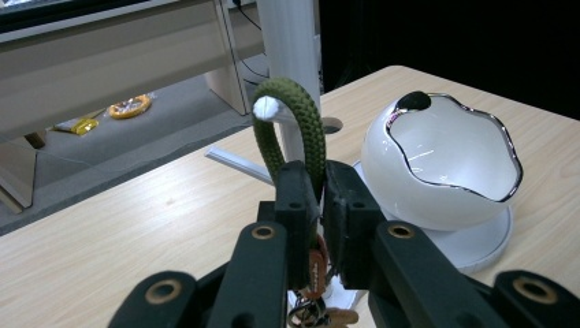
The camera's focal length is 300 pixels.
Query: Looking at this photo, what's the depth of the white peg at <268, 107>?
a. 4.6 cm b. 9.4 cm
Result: b. 9.4 cm
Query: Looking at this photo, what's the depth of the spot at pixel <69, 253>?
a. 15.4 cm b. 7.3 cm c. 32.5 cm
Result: c. 32.5 cm
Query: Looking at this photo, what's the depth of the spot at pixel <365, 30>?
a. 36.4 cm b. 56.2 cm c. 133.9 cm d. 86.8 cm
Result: c. 133.9 cm
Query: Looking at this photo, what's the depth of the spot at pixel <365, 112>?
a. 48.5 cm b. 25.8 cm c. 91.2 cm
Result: a. 48.5 cm
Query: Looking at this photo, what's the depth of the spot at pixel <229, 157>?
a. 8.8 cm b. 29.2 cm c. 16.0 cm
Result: c. 16.0 cm
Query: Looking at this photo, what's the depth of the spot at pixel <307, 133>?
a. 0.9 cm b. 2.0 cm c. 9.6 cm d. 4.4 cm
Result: c. 9.6 cm
